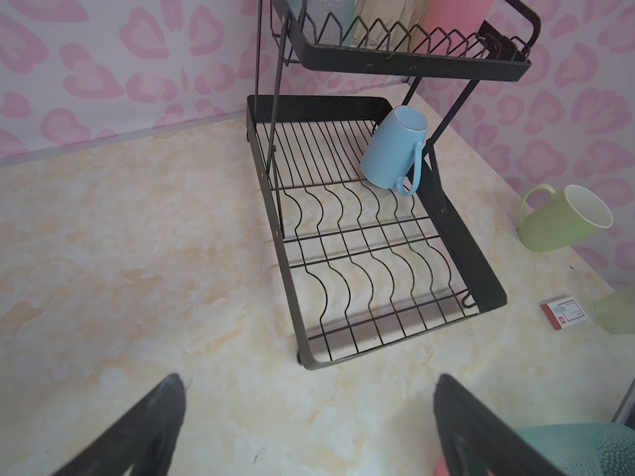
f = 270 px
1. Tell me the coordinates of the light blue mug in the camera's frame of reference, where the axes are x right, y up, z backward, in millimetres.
135, 128, -414
